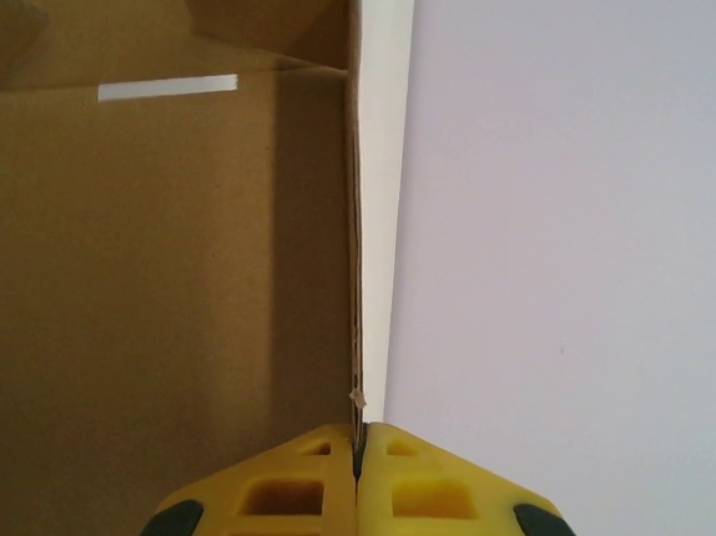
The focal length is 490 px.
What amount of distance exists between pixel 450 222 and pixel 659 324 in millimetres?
209

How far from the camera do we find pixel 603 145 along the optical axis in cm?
43.3

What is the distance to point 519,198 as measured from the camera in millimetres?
467

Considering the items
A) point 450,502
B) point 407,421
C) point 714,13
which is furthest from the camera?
point 407,421

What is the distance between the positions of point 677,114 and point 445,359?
305 mm

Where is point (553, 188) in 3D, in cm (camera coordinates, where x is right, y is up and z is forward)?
(18.2, 7.4, 45.2)

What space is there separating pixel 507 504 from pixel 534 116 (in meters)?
0.458

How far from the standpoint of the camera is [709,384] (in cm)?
40.9

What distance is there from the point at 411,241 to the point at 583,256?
0.169m

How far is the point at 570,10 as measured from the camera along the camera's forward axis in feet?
1.459

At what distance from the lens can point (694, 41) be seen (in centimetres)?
40.6

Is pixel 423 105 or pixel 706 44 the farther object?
pixel 423 105

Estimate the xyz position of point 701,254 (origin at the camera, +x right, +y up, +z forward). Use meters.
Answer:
(0.289, 0.011, 0.405)

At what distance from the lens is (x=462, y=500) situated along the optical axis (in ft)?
0.228

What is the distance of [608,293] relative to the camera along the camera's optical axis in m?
0.435

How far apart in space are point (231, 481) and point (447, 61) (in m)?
0.502

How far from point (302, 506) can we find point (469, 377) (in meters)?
0.445

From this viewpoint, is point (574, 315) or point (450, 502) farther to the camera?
point (574, 315)

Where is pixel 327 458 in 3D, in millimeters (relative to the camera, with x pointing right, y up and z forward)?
(-5, -31, 78)

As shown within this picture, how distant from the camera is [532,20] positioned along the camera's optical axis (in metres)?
0.460

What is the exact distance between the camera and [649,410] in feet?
1.406

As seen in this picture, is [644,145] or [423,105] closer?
[644,145]

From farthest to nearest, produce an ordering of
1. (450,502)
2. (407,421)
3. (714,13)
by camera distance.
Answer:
1. (407,421)
2. (714,13)
3. (450,502)
